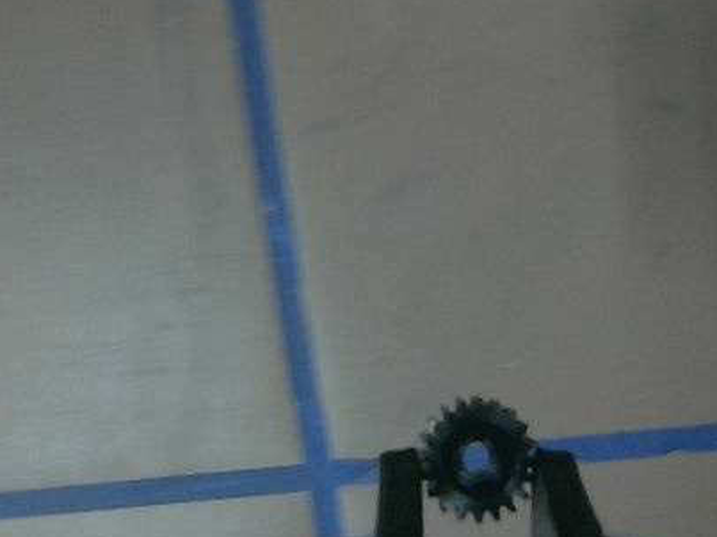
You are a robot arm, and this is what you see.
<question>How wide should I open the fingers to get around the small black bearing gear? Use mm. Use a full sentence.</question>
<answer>The physical width of the small black bearing gear comes out to 20 millimeters.</answer>
